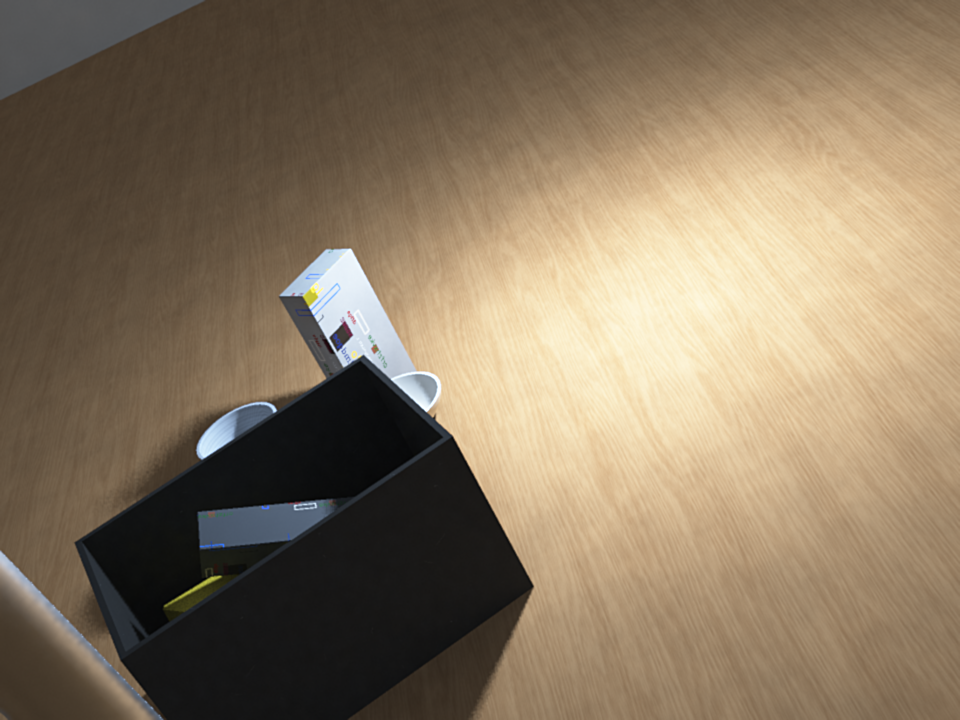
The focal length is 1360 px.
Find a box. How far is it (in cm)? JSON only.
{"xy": [343, 316], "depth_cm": 143.4}
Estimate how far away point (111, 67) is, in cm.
335.1
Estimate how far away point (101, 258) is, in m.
2.253
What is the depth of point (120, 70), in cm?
328.6
